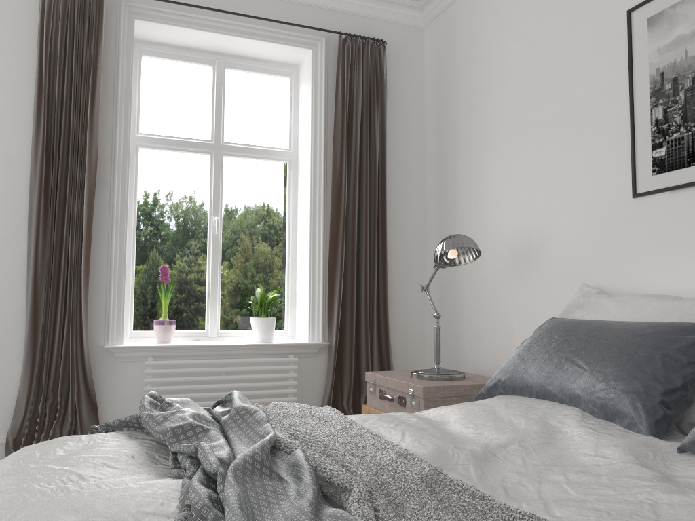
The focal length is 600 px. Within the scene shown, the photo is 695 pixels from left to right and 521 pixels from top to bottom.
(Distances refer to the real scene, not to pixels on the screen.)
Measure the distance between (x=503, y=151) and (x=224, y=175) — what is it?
6.02 feet

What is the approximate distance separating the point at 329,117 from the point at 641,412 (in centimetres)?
287

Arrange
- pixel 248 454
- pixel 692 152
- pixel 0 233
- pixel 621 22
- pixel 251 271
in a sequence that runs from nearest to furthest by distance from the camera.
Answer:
pixel 248 454
pixel 692 152
pixel 621 22
pixel 0 233
pixel 251 271

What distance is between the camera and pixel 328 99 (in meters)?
3.99

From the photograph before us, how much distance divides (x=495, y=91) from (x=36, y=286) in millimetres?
2749

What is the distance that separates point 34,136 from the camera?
10.7 ft

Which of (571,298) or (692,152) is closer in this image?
(692,152)

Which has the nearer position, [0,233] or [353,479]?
[353,479]

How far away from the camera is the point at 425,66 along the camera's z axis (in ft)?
14.0

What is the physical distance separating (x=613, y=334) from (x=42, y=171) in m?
2.91

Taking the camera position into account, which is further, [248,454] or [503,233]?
[503,233]

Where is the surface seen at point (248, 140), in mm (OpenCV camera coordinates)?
(-678, -823, 4135)

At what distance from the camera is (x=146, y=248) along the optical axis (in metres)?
3.84

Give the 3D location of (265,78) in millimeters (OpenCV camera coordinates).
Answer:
(-572, -1275, 4212)

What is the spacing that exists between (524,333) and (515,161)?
930 millimetres

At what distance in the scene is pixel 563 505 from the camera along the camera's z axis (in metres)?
1.07

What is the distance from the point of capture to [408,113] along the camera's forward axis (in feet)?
13.8

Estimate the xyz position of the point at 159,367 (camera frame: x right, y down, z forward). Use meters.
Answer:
(-1.09, 0.62, 3.48)

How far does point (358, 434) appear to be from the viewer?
161cm

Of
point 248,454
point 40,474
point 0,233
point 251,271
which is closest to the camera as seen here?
point 248,454

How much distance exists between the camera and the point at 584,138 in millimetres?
2800

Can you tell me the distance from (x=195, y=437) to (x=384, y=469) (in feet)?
1.72

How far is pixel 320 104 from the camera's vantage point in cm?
397
